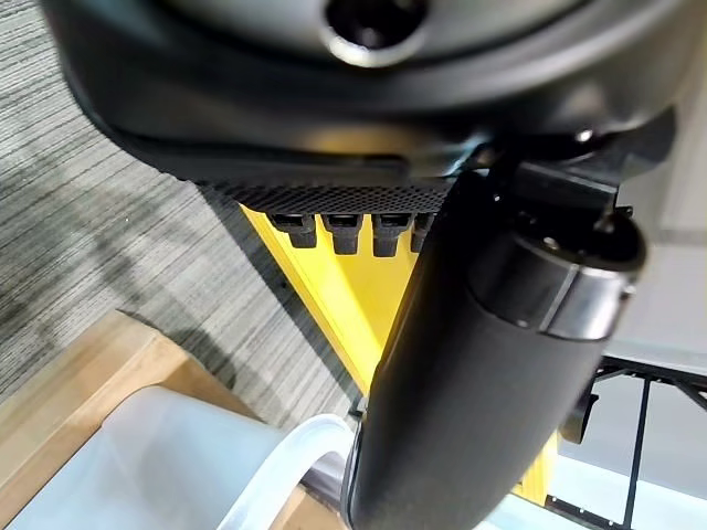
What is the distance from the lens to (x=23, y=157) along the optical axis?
442mm

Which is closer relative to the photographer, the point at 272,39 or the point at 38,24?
the point at 272,39

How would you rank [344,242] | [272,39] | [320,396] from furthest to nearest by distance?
[320,396] → [344,242] → [272,39]

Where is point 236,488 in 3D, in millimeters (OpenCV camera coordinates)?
(-95, 151, 244)

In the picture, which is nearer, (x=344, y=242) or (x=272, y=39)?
(x=272, y=39)

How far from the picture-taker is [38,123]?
0.449m

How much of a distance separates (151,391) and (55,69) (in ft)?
1.515

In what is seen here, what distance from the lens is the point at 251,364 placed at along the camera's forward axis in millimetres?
749

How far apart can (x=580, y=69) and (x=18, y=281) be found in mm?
647

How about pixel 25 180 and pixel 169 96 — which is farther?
pixel 25 180

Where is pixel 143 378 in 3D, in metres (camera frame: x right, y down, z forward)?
(-0.284, 0.125, 0.424)

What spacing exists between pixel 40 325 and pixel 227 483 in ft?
1.408

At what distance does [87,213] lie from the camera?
503 mm

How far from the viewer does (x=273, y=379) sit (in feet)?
2.639

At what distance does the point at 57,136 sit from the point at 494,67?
0.644 metres

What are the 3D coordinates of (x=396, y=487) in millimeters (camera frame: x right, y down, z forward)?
(6, 46, 74)

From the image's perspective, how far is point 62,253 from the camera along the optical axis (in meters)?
0.485

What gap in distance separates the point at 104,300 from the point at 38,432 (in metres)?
0.209

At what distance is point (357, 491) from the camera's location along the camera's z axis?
83 mm

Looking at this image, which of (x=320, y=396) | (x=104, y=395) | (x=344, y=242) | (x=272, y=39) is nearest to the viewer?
(x=272, y=39)

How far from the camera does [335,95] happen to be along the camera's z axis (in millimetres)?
45

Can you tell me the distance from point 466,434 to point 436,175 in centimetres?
4.8

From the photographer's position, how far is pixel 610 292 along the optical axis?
4.8 cm
